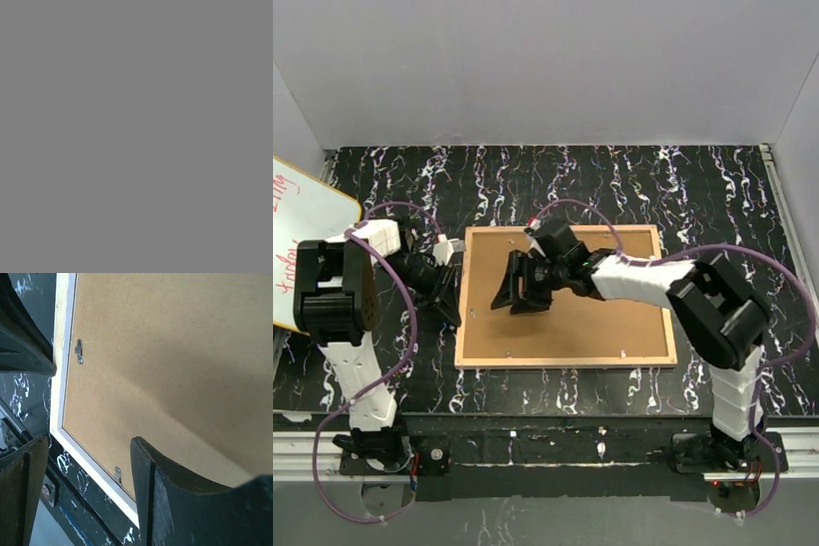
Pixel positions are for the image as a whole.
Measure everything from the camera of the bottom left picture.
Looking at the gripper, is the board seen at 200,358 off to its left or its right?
right
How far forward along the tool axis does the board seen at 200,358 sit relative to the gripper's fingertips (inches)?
about 1.4 in
